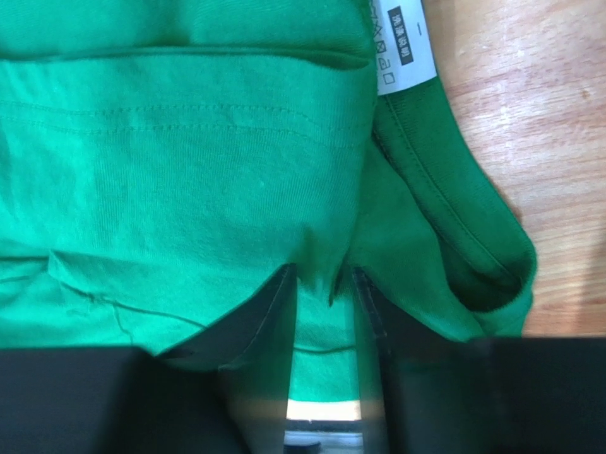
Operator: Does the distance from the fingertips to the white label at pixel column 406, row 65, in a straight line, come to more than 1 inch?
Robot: Yes.
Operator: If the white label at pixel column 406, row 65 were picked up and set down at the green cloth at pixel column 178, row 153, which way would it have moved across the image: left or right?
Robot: Left.
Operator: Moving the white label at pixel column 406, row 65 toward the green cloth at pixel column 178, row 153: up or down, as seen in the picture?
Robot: Down.
